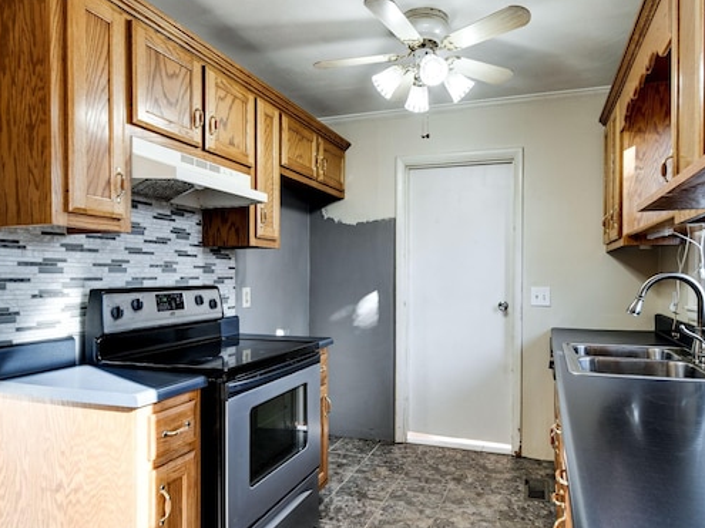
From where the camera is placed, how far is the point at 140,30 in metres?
1.78

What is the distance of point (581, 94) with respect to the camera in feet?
9.75

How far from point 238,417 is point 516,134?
2.44 m

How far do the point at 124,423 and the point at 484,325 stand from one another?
7.79 ft

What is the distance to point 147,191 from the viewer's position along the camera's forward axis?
6.85 feet

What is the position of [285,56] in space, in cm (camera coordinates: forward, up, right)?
(256, 105, -34)

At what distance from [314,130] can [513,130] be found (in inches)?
49.6

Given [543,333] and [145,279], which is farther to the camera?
[543,333]

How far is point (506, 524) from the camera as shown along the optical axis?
2.26 meters

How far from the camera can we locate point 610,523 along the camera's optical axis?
628 millimetres

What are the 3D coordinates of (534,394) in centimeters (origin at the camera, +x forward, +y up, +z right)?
(306, -83, 115)

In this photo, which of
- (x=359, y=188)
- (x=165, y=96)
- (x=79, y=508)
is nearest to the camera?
(x=79, y=508)

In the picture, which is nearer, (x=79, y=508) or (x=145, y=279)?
(x=79, y=508)

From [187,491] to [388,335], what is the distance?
6.64 ft

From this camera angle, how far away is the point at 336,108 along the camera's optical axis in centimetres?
339

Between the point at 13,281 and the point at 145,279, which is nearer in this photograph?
the point at 13,281

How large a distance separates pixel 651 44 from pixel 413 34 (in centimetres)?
81

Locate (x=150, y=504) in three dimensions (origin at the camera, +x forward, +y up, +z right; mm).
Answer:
(1425, -689, -577)

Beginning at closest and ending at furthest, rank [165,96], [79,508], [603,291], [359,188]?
[79,508] → [165,96] → [603,291] → [359,188]

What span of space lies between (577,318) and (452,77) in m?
1.70

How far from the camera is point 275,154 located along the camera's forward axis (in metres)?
2.62

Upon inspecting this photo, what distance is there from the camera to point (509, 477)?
2.79 metres

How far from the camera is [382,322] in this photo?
3442mm
